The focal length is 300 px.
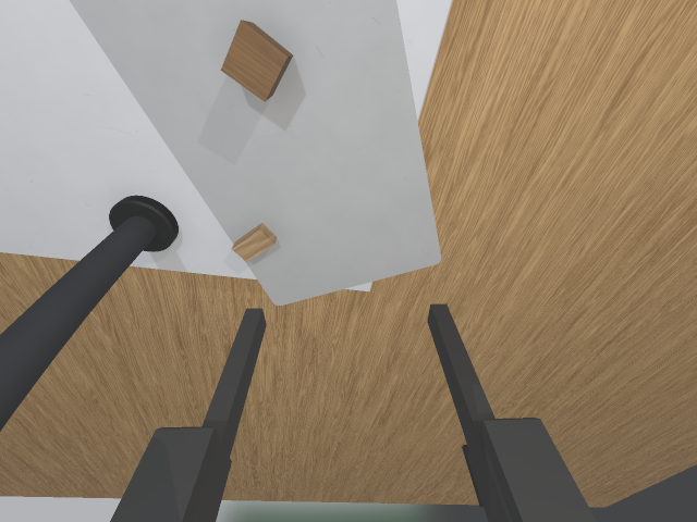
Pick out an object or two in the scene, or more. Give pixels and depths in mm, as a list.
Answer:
- cube (256, 60): 305 mm
- block (254, 243): 469 mm

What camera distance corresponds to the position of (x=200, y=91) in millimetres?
364

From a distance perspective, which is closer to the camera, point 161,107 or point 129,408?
point 161,107

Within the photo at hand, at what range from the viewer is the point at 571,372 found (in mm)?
2123

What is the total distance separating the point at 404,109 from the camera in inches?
15.02

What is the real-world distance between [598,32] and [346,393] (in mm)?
2268

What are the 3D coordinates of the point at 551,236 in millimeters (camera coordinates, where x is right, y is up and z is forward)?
(972, 117, 1427)

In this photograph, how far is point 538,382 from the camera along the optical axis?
2.187m

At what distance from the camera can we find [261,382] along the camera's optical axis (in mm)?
2084

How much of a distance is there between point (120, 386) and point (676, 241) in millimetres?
3393

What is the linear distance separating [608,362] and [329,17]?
2.697m

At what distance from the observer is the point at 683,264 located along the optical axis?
1.557 meters

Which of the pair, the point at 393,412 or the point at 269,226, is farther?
the point at 393,412

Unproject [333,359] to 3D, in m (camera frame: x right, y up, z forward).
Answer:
(-0.096, -0.645, 1.952)

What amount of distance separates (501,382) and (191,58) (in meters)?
2.505

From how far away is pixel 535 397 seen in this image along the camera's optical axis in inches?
91.14

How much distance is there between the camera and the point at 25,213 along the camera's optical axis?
45.2cm

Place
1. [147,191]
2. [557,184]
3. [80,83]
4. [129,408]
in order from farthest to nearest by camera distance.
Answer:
[129,408] → [557,184] → [147,191] → [80,83]
